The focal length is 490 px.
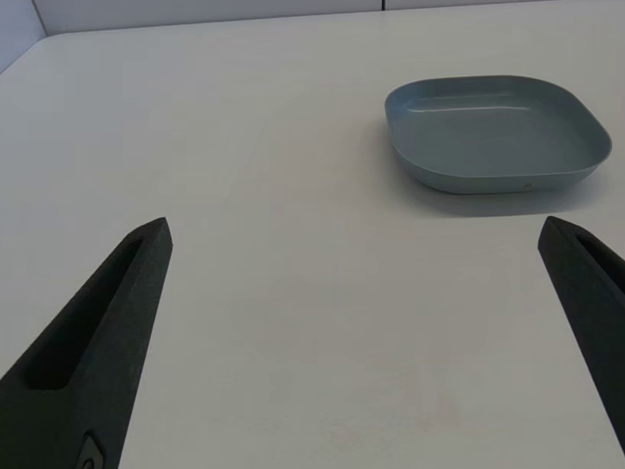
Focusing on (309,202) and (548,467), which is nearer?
(548,467)

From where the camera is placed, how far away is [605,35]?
492mm

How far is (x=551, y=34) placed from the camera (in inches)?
19.79

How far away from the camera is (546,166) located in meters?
0.312

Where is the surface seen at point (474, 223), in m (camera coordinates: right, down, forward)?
(0.094, -0.007, 0.282)

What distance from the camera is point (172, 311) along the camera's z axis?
0.248m

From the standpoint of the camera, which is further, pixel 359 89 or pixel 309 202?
pixel 359 89

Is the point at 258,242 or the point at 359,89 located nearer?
the point at 258,242

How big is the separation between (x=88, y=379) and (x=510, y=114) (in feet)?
1.173

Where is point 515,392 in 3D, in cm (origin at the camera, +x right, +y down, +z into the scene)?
(8.4, 6.5, 19.7)

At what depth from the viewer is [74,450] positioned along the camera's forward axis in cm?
6.7

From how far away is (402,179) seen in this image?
0.320m

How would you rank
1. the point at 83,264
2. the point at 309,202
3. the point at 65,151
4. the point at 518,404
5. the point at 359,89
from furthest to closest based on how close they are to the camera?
the point at 359,89
the point at 65,151
the point at 309,202
the point at 83,264
the point at 518,404

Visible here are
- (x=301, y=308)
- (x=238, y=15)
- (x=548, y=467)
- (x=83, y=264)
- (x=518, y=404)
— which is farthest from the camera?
(x=238, y=15)

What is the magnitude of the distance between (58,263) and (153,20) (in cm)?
42.3

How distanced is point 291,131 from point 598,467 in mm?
293

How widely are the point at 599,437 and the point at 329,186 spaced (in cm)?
20.3

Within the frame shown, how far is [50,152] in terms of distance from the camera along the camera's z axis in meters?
0.388

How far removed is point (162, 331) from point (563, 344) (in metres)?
0.186

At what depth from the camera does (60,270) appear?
27.8cm

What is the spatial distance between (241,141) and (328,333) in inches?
7.82

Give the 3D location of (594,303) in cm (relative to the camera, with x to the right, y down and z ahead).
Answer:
(5.6, 1.4, 9.4)

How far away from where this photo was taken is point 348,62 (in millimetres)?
482
